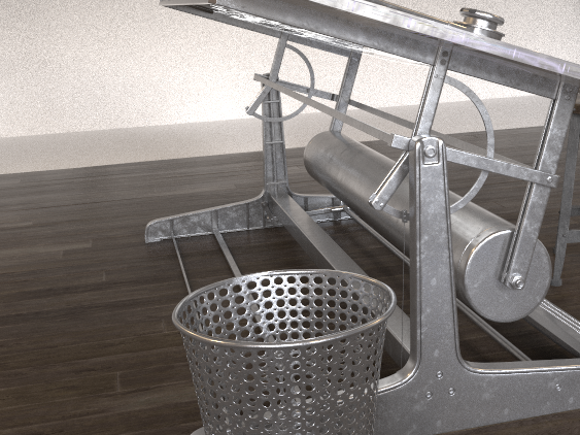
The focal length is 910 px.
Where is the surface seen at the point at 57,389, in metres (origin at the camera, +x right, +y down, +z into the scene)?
(-0.52, 0.38, 2.17)

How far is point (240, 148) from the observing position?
535 cm

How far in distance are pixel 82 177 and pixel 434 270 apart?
10.7 ft

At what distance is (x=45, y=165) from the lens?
5.18 metres

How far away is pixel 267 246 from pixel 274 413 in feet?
6.15

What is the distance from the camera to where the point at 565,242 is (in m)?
2.59

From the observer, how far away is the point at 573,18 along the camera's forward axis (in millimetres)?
7043

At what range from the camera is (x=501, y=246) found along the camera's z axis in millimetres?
1863

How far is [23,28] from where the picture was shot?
20.6 ft

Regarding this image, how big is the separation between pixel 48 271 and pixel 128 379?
102cm

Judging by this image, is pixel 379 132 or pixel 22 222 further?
pixel 22 222

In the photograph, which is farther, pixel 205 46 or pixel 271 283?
pixel 205 46

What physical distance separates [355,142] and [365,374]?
5.66 feet

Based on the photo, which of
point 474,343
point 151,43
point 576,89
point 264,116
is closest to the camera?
point 576,89

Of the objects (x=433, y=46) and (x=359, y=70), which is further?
(x=359, y=70)

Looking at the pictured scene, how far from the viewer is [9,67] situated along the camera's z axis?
6320 millimetres

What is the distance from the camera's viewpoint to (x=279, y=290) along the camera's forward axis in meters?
2.74

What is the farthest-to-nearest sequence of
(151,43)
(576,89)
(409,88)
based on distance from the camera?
(409,88) > (151,43) > (576,89)

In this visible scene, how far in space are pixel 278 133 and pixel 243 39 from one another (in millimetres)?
3328

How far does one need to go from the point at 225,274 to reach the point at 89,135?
11.9 ft

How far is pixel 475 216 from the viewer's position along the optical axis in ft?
6.49

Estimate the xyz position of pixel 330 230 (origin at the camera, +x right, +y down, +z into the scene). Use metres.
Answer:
(0.15, 0.05, 3.38)

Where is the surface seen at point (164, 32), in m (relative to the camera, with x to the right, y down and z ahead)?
(-0.90, -1.31, 6.46)
